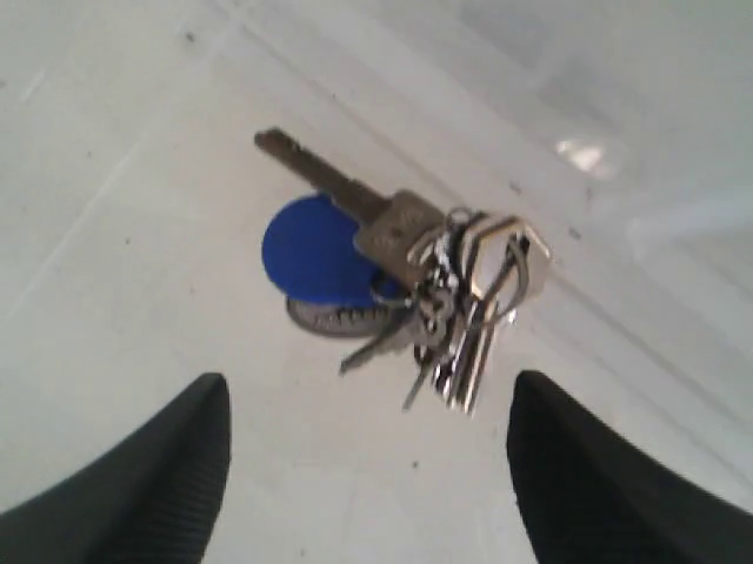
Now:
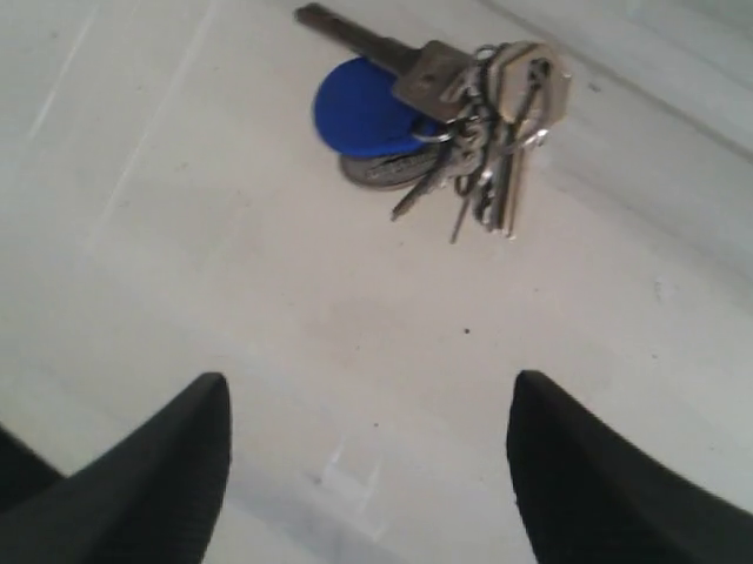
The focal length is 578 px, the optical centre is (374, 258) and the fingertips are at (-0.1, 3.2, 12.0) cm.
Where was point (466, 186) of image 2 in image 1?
[425, 356]
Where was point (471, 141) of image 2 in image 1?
[434, 310]
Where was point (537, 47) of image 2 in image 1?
[517, 222]
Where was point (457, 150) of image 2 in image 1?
[418, 317]
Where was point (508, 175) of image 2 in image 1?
[473, 352]
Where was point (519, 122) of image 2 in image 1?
[490, 299]
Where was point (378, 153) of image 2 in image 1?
[330, 303]
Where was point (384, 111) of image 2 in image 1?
[341, 259]
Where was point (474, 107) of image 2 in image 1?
[442, 273]
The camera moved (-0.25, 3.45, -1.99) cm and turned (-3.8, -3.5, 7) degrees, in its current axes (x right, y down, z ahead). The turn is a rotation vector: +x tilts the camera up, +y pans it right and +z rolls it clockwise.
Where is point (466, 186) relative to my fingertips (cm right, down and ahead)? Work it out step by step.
Match in image 1: (425, 356)
Lens distortion: small
Corrected for the turn = (425, 356) rotated by (3.8, 3.5, -7) degrees = (469, 309)
Shift in y = 309 - 186 = 123 px
Pixels from centre = 309 - 258 = 51 px
Depth = (focal length · move down - pixels from centre · move ahead) / shift = (578 · 3.45 - 51 · (-1.99)) / 123 = (1994.1 - (-101.49)) / 123 = 2095.59 / 123 = 17.0 cm
Right of the camera = (x - centre x) · depth / focal length = (466 - 374) · 17.0 / 578 = 2.7 cm
Down from the camera = (y - centre y) · depth / focal length = (186 - 258) · 17.0 / 578 = -2.1 cm
From the fingertips = (right, down, depth) - fingertips = (2.7, -2.1, 17.0) - (-0.1, 3.2, 12.0) = (2.8, -5.3, 5.0) cm
Is that point where the fingertips would close? no
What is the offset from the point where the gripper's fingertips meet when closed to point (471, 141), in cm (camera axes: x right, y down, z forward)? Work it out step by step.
Match in image 1: (434, 310)
Lens distortion: small
Corrected for the turn = (434, 310) rotated by (3.8, 3.5, -7) degrees = (473, 262)
Shift in y = 262 - 141 = 121 px
Pixels from centre = 262 - 258 = 4 px
Depth = (focal length · move down - pixels from centre · move ahead) / shift = (578 · 3.45 - 4 · (-1.99)) / 121 = (1994.1 - (-7.96)) / 121 = 2002.06 / 121 = 16.5 cm
Right of the camera = (x - centre x) · depth / focal length = (471 - 374) · 16.5 / 578 = 2.8 cm
Down from the camera = (y - centre y) · depth / focal length = (141 - 258) · 16.5 / 578 = -3.3 cm
From the fingertips = (right, down, depth) - fingertips = (2.8, -3.3, 16.5) - (-0.1, 3.2, 12.0) = (2.9, -6.5, 4.5) cm
Is that point where the fingertips would close? no
